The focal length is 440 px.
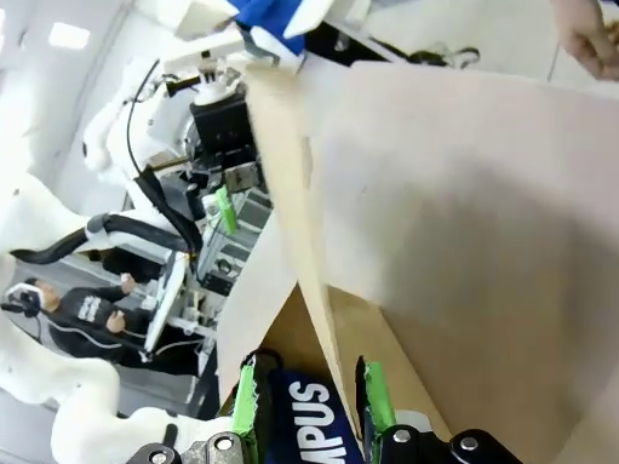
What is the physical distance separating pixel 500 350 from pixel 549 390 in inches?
1.96

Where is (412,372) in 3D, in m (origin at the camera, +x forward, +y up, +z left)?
(0.327, -0.109, -0.081)

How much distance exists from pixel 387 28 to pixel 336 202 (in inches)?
117.62

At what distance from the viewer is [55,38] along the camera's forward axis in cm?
319.0

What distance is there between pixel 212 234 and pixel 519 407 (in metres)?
1.983

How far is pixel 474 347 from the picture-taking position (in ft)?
0.936

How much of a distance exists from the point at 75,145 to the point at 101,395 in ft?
17.239

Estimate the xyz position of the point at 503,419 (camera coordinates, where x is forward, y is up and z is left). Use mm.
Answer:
(236, -113, -120)

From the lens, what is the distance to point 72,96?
14.625 ft

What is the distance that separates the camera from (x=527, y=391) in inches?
9.04

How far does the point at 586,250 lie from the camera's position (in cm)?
23.1

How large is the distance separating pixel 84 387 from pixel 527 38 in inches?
75.76

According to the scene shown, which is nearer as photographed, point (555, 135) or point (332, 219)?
point (555, 135)

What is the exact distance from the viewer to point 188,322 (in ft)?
7.424

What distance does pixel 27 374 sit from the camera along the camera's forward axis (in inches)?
25.60

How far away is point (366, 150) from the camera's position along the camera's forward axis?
0.582m

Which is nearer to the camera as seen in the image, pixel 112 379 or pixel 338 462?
pixel 338 462

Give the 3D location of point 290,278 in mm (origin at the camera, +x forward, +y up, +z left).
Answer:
(647, -68, 28)

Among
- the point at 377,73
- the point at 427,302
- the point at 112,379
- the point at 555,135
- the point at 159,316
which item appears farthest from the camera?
the point at 159,316

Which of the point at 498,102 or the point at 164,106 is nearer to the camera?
the point at 498,102

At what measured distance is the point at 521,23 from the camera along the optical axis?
5.378 feet

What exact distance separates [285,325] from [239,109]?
19.9 cm

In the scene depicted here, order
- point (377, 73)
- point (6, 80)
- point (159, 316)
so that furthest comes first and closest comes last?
1. point (6, 80)
2. point (159, 316)
3. point (377, 73)
